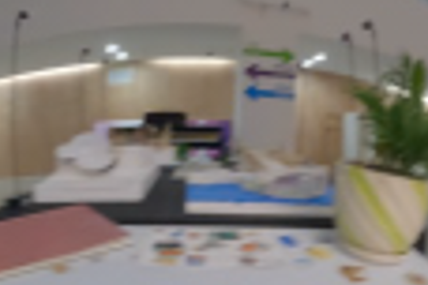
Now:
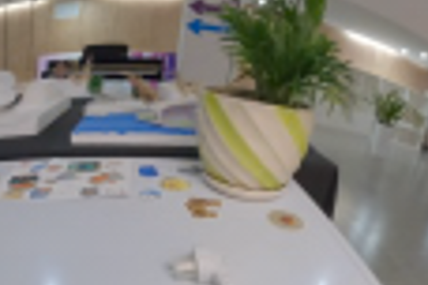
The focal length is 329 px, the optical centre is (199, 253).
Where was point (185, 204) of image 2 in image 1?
[339, 270]
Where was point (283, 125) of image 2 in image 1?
[416, 195]
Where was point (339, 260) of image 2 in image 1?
out of view
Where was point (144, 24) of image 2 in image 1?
[197, 91]
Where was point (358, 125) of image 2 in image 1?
hidden
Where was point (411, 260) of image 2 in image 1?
out of view
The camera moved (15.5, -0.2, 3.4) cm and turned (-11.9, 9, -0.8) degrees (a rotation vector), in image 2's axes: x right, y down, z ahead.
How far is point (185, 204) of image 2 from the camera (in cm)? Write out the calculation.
Match in image 1: (339, 270)
Lens distortion: too large to triangulate
Estimated depth ~ 45.9 cm
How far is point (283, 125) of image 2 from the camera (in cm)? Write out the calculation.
Match in image 1: (416, 195)
Lens distortion: too large to triangulate
Estimated depth ~ 39.8 cm
